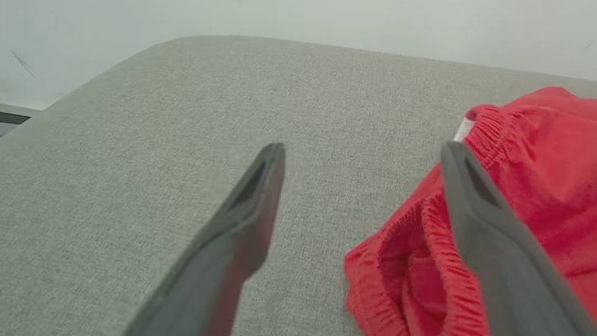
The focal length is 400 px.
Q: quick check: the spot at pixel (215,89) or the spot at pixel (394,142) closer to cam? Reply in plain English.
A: Looks like the spot at pixel (394,142).
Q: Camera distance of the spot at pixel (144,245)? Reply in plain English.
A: It's roughly 23.6 cm from the lens.
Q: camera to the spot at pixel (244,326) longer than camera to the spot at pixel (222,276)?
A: Yes
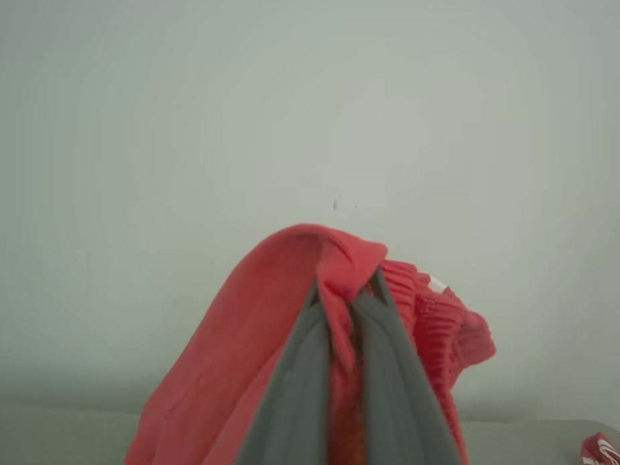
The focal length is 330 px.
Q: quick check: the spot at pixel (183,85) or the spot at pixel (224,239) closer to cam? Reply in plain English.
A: Looks like the spot at pixel (183,85).
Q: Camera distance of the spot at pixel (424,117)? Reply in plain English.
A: It's roughly 39.8 cm from the lens.
